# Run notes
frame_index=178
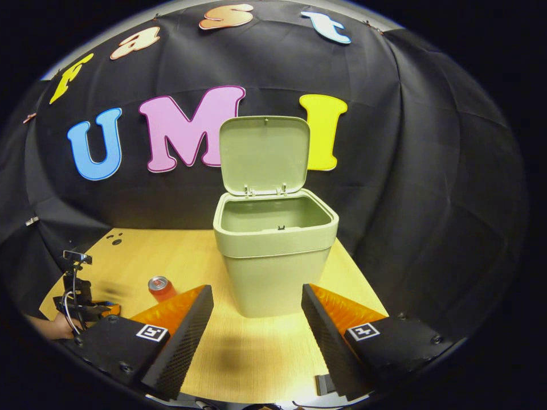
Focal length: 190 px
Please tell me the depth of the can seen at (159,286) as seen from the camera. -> The can seen at (159,286) sits about 308 millimetres away.
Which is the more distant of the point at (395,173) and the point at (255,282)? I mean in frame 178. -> It's the point at (395,173).
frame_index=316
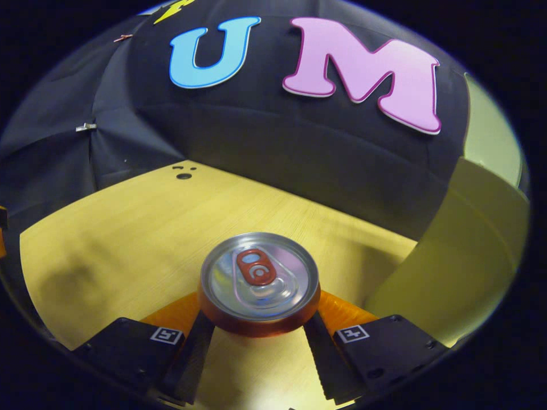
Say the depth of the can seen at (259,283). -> 78 millimetres.
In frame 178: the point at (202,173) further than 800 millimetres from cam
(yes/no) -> No
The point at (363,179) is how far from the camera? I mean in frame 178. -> It's 676 millimetres away.
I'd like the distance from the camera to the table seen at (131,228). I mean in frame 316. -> Around 305 millimetres.
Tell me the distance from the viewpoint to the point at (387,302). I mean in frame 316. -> 176 millimetres.
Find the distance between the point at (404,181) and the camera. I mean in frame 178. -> About 596 millimetres from the camera.
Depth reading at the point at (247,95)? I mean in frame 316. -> It's roughly 406 millimetres from the lens.
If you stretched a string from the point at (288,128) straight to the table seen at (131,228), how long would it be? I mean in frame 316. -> ~460 millimetres
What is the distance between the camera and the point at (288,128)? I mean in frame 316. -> It's about 435 millimetres away.
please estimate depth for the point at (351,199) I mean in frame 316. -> Close to 488 millimetres.
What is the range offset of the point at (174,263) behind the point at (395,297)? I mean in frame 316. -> by 93 millimetres
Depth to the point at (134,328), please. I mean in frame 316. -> Depth: 48 millimetres.
